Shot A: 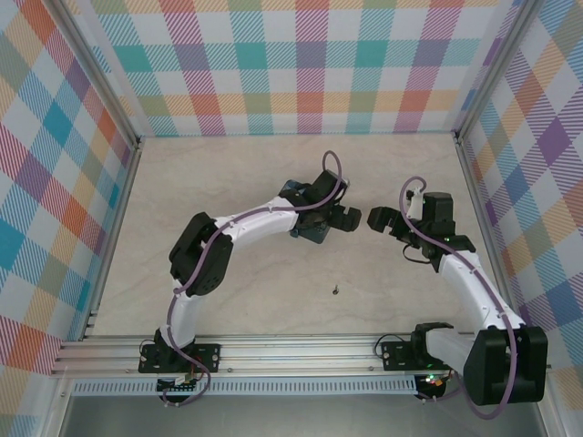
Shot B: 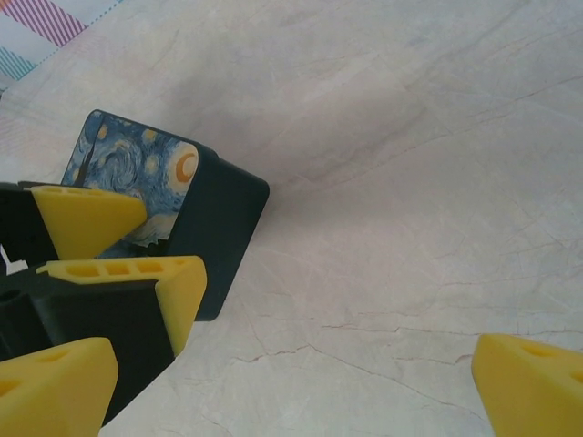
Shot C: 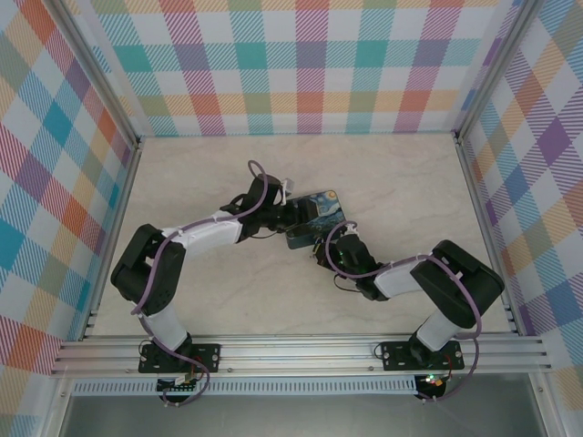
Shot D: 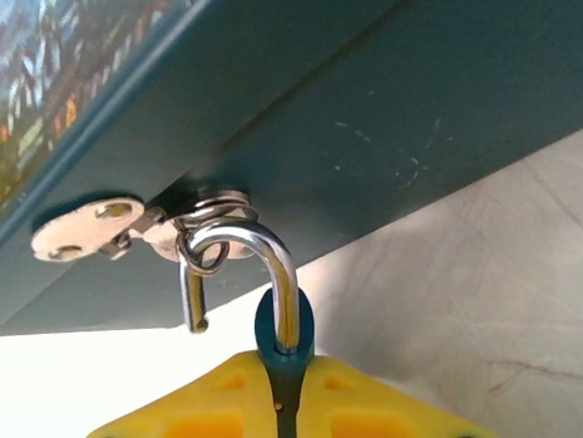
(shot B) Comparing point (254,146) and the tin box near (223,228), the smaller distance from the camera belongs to the tin box near (223,228).
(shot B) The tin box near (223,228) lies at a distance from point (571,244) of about 203 millimeters.
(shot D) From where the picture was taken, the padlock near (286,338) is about 86 millimeters away.
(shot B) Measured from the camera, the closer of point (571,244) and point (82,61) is point (571,244).
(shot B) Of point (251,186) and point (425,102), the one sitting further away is point (251,186).
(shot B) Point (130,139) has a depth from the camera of 273 millimeters.
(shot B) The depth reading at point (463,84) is 221 millimeters.
